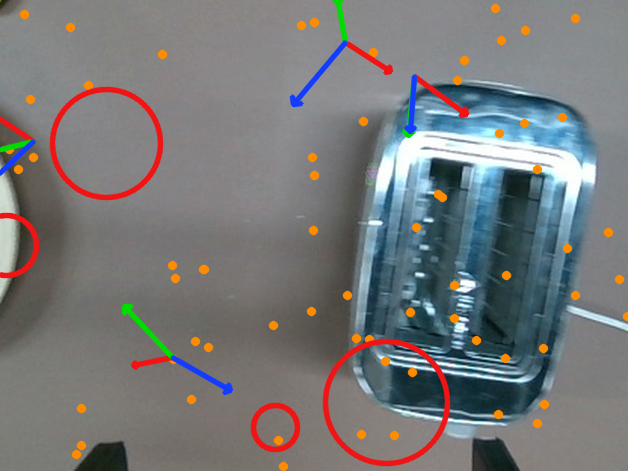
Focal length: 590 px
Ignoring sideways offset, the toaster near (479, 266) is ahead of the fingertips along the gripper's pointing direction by 26.0 centimeters.
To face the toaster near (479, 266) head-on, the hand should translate 11.4 centimeters to the right and 0.9 centimeters up.
